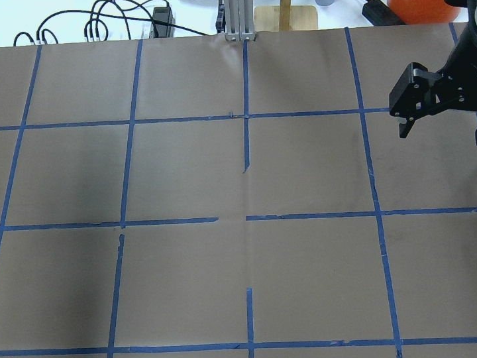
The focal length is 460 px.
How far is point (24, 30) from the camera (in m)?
1.220
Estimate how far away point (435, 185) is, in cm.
89.1
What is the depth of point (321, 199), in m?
0.890
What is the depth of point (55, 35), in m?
1.201
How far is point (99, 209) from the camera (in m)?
0.907
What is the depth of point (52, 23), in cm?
123.6
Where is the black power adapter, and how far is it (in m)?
(379, 14), 1.154 m
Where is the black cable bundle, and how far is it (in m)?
(158, 15), 1.204 m
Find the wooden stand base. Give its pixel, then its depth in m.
(287, 16), 1.144 m
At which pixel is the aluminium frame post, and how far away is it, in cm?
(238, 2), 97.0 cm
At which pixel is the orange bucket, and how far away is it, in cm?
(413, 5), 110.2 cm
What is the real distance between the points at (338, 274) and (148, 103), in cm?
54.6
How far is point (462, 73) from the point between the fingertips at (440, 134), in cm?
13.7
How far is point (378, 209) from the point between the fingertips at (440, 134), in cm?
31.8
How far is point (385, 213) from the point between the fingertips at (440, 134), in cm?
31.8
